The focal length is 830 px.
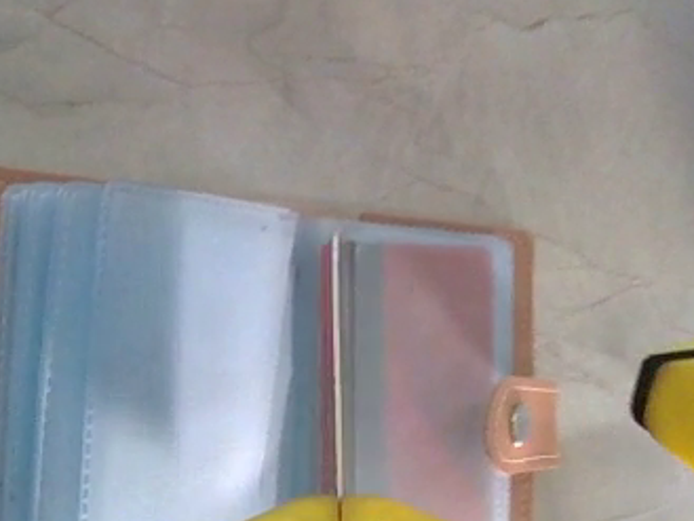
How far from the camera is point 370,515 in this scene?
0.09 m

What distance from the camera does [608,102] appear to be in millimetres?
251

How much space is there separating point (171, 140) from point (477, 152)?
0.284 ft

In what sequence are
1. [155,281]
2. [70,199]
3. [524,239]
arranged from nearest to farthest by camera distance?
[70,199] < [155,281] < [524,239]

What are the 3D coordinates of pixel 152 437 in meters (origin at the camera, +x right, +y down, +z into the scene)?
(-0.034, 0.031, 0.146)

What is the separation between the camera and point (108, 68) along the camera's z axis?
15.9 centimetres

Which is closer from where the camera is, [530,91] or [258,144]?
[258,144]

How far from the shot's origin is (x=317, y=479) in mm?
174

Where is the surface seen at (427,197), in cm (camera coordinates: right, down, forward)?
(2.0, -1.6, 20.7)

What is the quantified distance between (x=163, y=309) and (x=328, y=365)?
0.04 metres

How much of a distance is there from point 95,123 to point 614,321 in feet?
0.54

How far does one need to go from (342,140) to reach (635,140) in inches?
4.48

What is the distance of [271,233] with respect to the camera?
16.4 centimetres

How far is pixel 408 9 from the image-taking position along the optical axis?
0.20 meters

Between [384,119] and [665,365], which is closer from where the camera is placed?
[665,365]

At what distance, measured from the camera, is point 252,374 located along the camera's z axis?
0.16m

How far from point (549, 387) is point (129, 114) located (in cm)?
13.5

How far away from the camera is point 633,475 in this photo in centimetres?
25.4

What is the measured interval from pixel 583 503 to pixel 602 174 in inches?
3.78

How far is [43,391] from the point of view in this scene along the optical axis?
0.12 meters

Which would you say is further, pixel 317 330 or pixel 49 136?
pixel 317 330

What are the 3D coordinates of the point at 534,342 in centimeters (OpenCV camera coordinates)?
(5.1, 2.2, 22.8)

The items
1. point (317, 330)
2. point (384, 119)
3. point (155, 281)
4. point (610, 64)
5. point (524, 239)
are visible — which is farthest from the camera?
point (610, 64)
